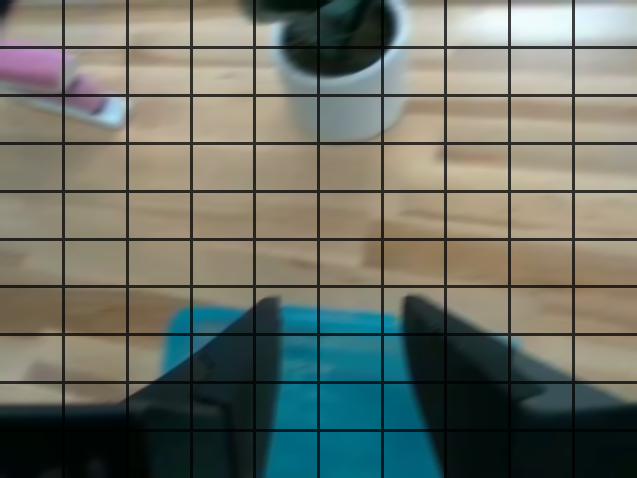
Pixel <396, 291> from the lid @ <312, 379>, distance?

As the crow flies, pixel <396, 291> to the lid @ <312, 379> is 3.3 inches.

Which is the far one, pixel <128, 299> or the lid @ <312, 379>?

From the camera's viewpoint, the farther of pixel <128, 299> and the lid @ <312, 379> is pixel <128, 299>.

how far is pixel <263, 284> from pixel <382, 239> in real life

In the real scene, pixel <382, 239> and pixel <263, 284> are separated by 3.7 inches, point to point.

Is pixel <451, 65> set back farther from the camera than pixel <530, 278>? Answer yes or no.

yes

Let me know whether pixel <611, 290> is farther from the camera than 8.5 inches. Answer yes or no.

yes

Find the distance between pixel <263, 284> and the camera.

Relative to the camera, pixel <263, 284> sits at a depth of 12.8 inches.

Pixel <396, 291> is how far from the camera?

Looking through the camera, pixel <396, 291> is about 12.0 inches away.

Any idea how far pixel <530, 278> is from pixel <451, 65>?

The actual distance between pixel <530, 278> and pixel <451, 65> is close to 7.4 inches.

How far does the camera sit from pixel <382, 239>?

The estimated depth of pixel <382, 239> from the camera is 12.6 inches.

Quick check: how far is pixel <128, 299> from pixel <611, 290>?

The distance separating pixel <128, 299> and pixel <611, 290> is roughly 13.7 inches.

